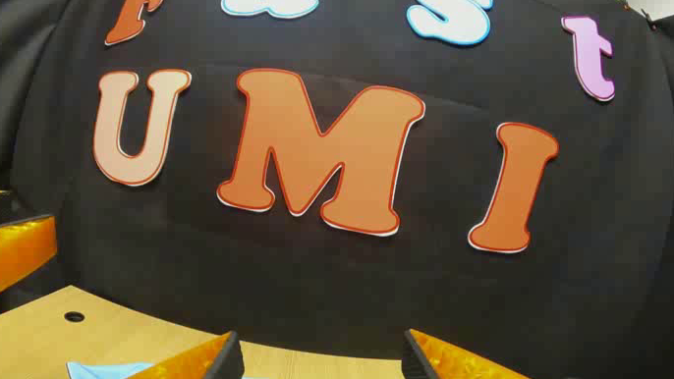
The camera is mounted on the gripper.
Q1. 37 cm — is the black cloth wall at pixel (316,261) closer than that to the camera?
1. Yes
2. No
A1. 2

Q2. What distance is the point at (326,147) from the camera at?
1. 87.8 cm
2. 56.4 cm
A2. 2

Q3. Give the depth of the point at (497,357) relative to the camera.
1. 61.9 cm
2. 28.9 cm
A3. 1

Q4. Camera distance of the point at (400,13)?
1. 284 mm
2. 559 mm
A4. 2

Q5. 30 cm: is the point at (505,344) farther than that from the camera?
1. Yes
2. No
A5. 1

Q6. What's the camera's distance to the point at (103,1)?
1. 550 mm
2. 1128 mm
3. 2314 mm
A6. 1

